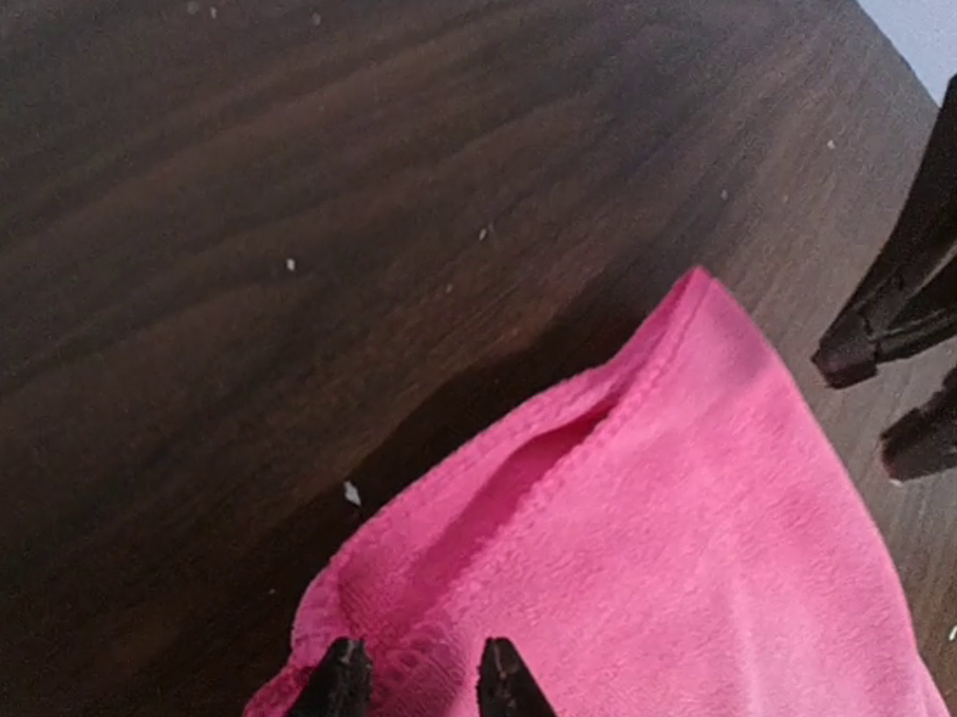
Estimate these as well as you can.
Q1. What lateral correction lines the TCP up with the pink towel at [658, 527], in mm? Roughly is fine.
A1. Right 55 millimetres

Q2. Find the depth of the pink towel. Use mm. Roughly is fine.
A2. 124 millimetres

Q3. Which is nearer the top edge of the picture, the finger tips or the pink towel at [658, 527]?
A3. The pink towel at [658, 527]

